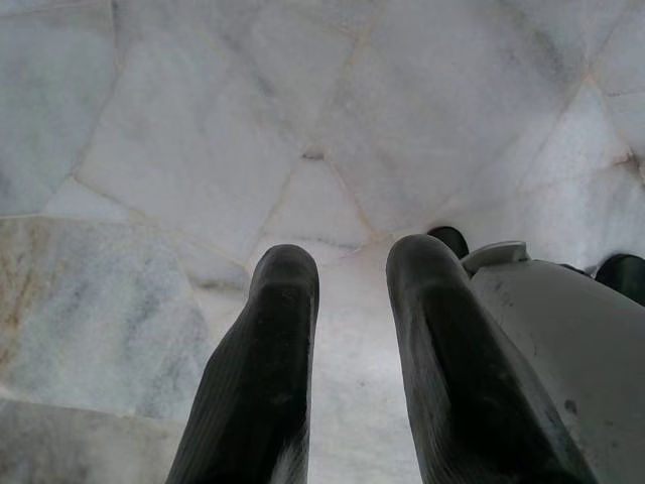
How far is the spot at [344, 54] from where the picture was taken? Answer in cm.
60.8 cm or so.
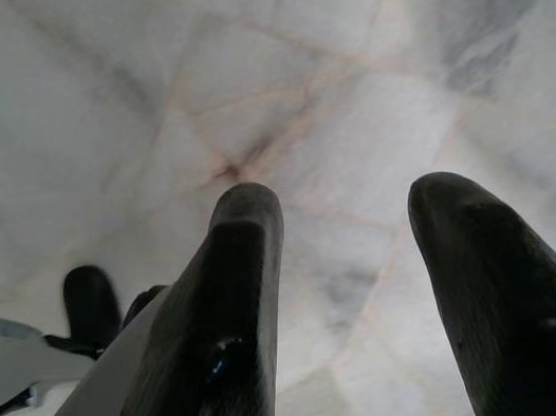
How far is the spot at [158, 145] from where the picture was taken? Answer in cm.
64.8 cm or so.
